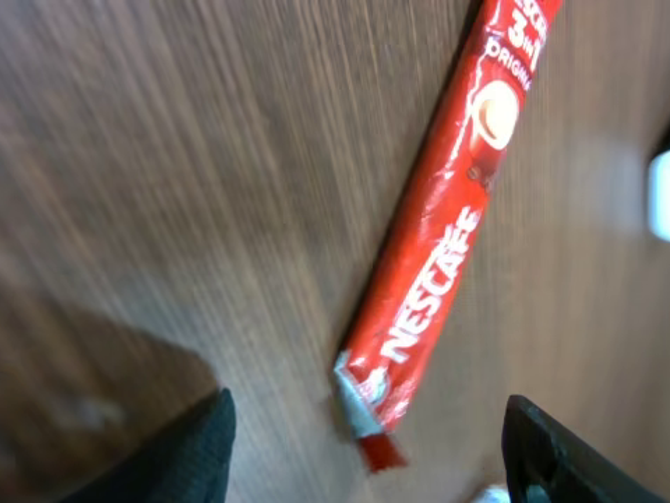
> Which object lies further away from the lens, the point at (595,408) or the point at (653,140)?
point at (595,408)
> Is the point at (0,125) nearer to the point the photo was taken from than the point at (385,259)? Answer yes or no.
Yes.
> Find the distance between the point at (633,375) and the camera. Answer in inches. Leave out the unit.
15.2
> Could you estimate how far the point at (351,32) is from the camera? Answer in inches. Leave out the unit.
3.8
